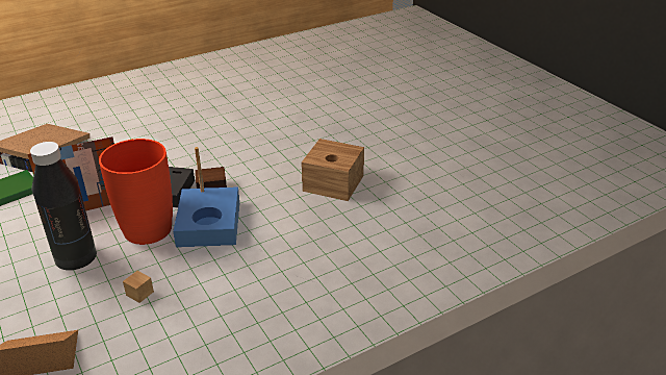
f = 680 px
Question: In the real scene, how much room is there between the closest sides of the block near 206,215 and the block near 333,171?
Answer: 9.0 centimetres

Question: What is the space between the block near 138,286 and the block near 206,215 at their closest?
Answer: 7.5 centimetres

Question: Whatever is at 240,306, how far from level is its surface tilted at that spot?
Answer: 0°

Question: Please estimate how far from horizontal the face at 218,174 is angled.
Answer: 1°

